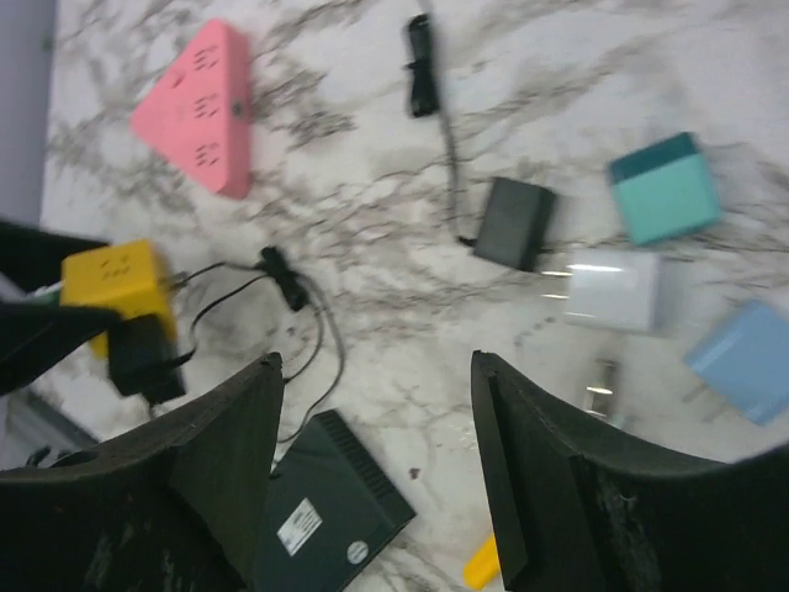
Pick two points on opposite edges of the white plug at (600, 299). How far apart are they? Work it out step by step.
Physical size ≈ 3.9 cm
Edge pixels: (599, 327), (603, 250)
Size in the image = √((603 − 599)² + (327 − 250)²) = 77 px
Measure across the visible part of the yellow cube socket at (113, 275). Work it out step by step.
Physical size ≈ 8.2 cm
Edge pixels: (64, 259), (168, 293)
Size in the image = √((168 − 64)² + (293 − 259)²) = 109 px
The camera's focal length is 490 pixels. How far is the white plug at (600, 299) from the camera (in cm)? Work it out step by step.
Depth = focal length × physical size / size in the image = 490 × 3.9 / 77 = 24.8 cm
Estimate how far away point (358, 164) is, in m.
0.363
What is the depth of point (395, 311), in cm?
34.6
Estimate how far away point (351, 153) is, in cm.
36.7
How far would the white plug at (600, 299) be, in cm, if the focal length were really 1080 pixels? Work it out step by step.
Depth = focal length × physical size / size in the image = 1080 × 3.9 / 77 = 54.7 cm
